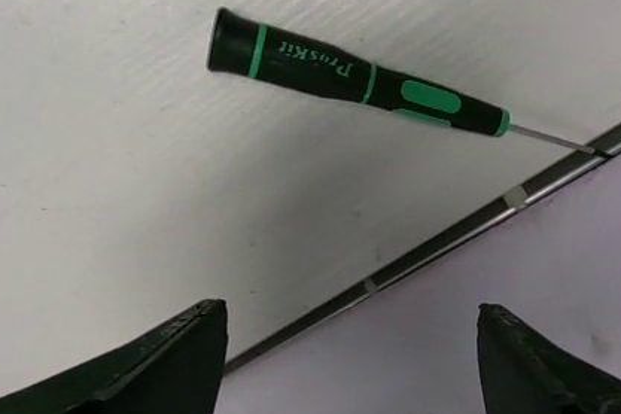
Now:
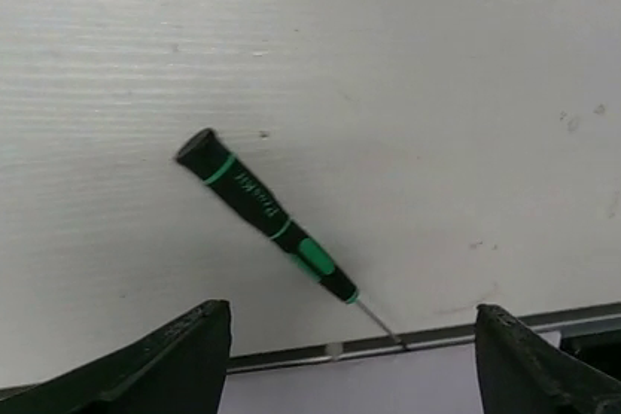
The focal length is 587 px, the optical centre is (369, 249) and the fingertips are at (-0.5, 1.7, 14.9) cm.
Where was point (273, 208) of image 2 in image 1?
[344, 63]
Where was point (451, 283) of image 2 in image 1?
out of view
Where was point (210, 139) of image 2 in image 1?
[225, 21]
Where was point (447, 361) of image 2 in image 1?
out of view
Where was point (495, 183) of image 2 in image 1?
out of view
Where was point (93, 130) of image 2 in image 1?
[113, 88]
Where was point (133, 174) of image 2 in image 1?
[185, 110]
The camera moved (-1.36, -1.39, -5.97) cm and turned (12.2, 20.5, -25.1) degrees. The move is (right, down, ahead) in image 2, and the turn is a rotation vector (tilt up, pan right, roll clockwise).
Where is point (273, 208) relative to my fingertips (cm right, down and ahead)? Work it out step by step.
Match in image 1: (344, 63)
Lens distortion: small
Corrected for the turn = (344, 63) rotated by (-12.2, -20.5, 25.1) degrees = (192, 145)
Shift in x = 192 - 273 = -81 px
Pixels from centre = 192 - 369 = -177 px
Depth = (focal length * move right - pixels from centre * move ahead) / shift = (587 * (-1.36) - (-177) * (-5.97)) / (-81) = (-798.32 - 1056.69) / (-81) = -1855.01 / (-81) = 22.9 cm
Right of the camera = (x - centre x) * depth / focal length = (273 - 369) * 22.9 / 587 = -3.7 cm
Down from the camera = (y - centre y) * depth / focal length = (208 - 249) * 22.9 / 587 = -1.6 cm
Offset = (right, down, depth) - fingertips = (-3.7, -1.6, 22.9) - (-0.5, 1.7, 14.9) = (-3.2, -3.3, 8.0) cm
Between the fingers? no
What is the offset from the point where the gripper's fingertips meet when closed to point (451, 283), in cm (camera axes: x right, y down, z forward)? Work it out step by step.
Match in image 1: out of view, so can't triangulate
Estimated depth ≈ 28.7 cm
Right of the camera = (x - centre x) * depth / focal length = (451 - 369) * 28.7 / 587 = 4.0 cm
Down from the camera = (y - centre y) * depth / focal length = (283 - 249) * 28.7 / 587 = 1.7 cm
Offset = (right, down, depth) - fingertips = (4.0, 1.7, 28.7) - (-0.5, 1.7, 14.9) = (4.5, 0.0, 13.8) cm
Between the fingers? no
